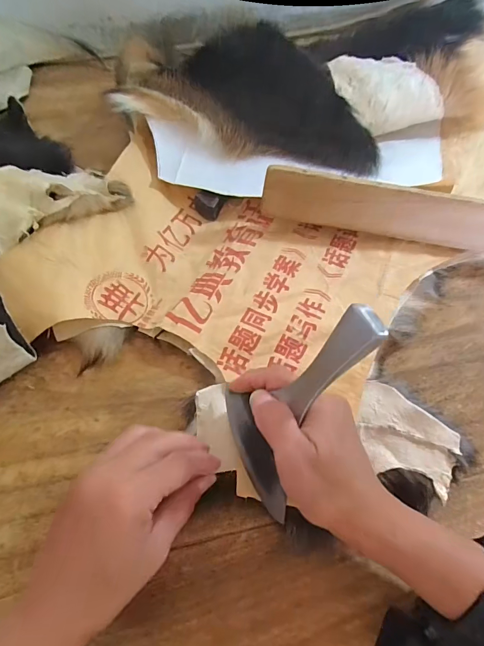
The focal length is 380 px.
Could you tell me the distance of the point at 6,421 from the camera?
0.298 m

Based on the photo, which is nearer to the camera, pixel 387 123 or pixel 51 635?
pixel 51 635

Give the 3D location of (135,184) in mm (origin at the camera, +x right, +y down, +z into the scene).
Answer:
(-105, -137, 378)

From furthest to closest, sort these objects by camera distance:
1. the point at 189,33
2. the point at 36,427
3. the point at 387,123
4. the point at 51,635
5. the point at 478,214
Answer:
the point at 189,33, the point at 387,123, the point at 478,214, the point at 36,427, the point at 51,635

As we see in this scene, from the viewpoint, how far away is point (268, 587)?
255 millimetres

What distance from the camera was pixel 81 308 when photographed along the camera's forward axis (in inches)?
12.22

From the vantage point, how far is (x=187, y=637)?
0.243m

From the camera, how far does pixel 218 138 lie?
396 millimetres

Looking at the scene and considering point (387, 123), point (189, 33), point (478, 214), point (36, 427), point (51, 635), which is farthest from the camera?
point (189, 33)

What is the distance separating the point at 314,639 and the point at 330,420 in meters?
0.143

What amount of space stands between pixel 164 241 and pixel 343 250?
0.169 meters

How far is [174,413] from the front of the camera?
30.3 centimetres

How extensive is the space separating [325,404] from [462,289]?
22.0 cm

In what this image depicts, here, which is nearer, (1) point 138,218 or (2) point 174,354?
(2) point 174,354

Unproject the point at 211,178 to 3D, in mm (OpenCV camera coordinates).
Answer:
(-31, -148, 391)

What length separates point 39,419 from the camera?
300 mm

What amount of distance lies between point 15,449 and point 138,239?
19.9 cm

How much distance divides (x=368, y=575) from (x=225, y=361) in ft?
0.591

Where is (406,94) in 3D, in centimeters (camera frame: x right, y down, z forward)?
(17.1, -23.8, 39.8)

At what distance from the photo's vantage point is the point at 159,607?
24.9 cm

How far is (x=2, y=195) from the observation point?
0.298 m

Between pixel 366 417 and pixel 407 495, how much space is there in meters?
0.059

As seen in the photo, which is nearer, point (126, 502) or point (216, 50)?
point (126, 502)
